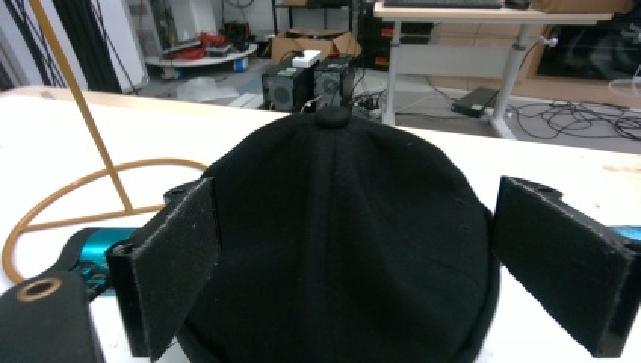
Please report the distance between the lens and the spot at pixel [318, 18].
roughly 309.4 centimetres

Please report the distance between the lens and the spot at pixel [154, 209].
roughly 26.6 centimetres

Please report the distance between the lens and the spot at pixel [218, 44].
roughly 276.7 centimetres

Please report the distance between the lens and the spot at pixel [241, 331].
roughly 13.8 centimetres

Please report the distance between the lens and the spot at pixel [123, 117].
roughly 42.9 centimetres

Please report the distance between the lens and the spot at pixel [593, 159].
roughly 36.6 centimetres

